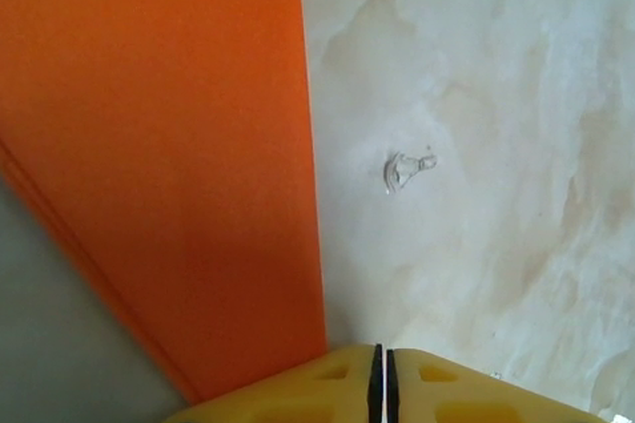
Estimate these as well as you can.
The in-plane displacement between the gripper axis and the orange paper sheet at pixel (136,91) amounts to 2.8 centimeters left and 5.5 centimeters up.
